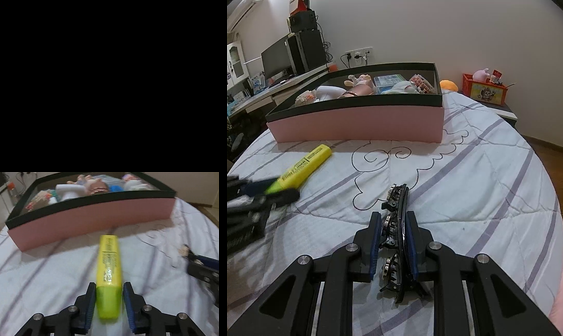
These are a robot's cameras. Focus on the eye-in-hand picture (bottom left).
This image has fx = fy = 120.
How broad is the yellow highlighter @ (109, 263)?
=> 1.0 inches
What's the straight distance from the open box @ (92, 223) over to the yellow highlighter @ (109, 263)?
=> 2.8 inches
distance from camera to the open box @ (92, 223)?
=> 6.5 inches
What distance separates the yellow highlighter @ (109, 263) from the camera?
=> 4.9 inches
